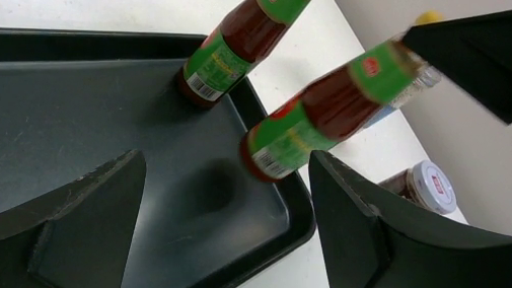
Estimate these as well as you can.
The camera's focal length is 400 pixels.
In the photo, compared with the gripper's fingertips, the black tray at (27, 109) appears higher.
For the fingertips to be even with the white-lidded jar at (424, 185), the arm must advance 0.126 m.
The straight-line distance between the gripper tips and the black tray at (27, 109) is 0.211 m.
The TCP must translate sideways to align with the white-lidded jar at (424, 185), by 0.203 m right.
